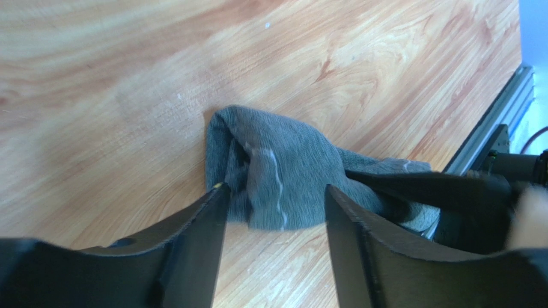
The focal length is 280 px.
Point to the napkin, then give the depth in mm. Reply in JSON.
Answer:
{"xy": [277, 173], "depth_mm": 155}

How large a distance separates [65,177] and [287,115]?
0.135 metres

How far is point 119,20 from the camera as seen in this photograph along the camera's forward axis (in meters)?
0.135

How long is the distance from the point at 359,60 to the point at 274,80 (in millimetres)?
97

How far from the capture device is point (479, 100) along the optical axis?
0.422 m

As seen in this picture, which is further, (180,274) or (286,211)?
(286,211)

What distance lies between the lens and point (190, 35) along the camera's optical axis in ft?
0.512

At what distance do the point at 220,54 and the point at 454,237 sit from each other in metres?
0.179

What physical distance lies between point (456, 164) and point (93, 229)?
1.401ft

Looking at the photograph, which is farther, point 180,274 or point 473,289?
point 180,274

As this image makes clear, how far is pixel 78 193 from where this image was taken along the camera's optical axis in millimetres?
132

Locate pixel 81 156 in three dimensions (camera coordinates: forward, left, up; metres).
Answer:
(0.131, 0.093, 0.000)

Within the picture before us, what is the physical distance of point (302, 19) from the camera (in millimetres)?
202

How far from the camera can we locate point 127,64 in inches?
5.46

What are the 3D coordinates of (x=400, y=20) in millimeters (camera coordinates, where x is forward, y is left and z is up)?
(277, -123, 137)

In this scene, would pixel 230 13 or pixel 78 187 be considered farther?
pixel 230 13

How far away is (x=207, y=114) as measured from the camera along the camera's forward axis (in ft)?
0.546

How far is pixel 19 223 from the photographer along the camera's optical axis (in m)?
0.120
